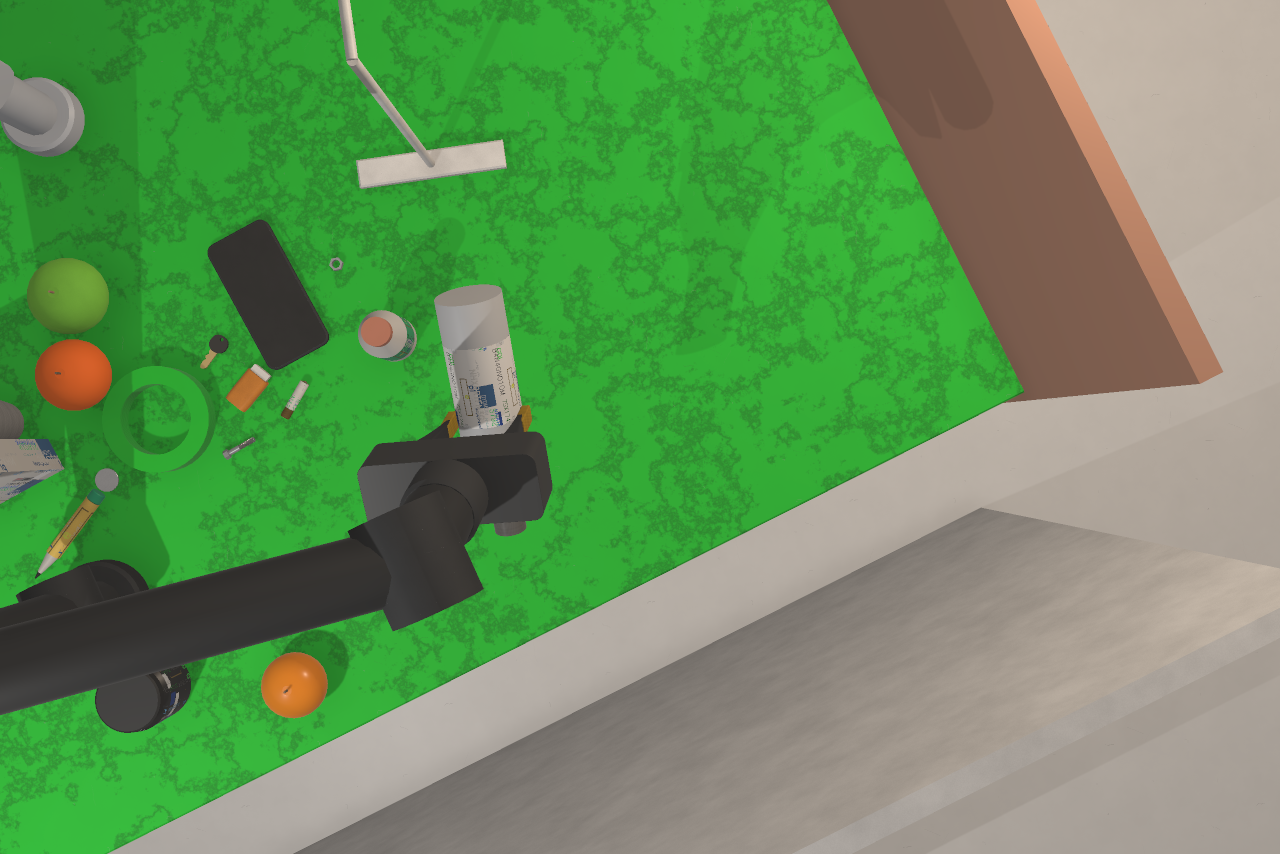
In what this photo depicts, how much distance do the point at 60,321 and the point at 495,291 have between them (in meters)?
0.528

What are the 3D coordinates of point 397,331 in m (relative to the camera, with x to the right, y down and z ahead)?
(-0.249, -0.098, 1.421)

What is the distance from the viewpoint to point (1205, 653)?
1.032 m

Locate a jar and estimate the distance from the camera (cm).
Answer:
(143, 700), 140.7 cm

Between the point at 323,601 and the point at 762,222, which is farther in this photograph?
the point at 762,222

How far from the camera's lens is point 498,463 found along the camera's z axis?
3.600 ft

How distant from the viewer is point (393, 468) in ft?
3.637

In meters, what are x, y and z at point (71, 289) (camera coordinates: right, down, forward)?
(-0.589, -0.142, 1.434)

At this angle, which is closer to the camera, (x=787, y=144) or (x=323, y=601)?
(x=323, y=601)

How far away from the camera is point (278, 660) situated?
145.7cm

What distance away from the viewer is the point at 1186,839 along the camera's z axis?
210.5 cm

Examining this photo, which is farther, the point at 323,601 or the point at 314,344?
the point at 314,344

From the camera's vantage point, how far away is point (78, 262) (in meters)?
1.455

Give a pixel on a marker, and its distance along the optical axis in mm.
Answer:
[71,529], 1488 mm

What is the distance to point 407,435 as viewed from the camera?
4.937 feet

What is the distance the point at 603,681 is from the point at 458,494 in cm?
110.0

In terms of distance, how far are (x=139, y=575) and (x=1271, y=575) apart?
111.7 cm

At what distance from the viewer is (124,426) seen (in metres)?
1.492

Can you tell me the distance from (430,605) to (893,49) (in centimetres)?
74.9
